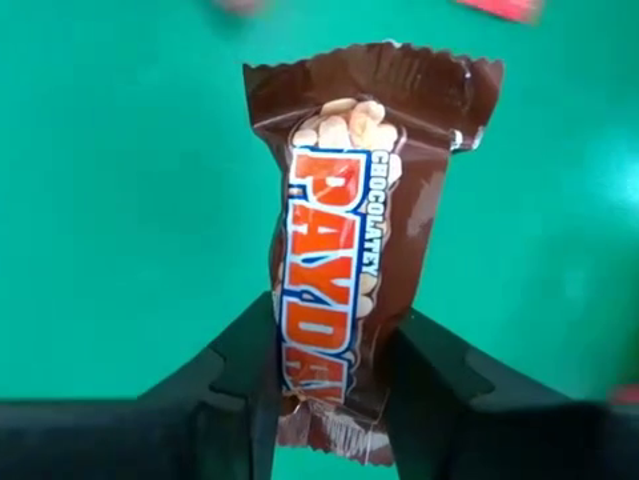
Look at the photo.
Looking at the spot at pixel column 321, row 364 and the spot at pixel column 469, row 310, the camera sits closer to the spot at pixel column 321, row 364.
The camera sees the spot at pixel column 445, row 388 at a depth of 65 mm.
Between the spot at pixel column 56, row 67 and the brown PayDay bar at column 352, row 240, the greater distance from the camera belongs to the spot at pixel column 56, row 67.
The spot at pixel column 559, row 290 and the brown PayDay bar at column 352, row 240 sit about 239 mm from each other.
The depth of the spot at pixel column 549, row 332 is 278 mm.
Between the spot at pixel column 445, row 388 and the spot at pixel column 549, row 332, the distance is 248 mm.
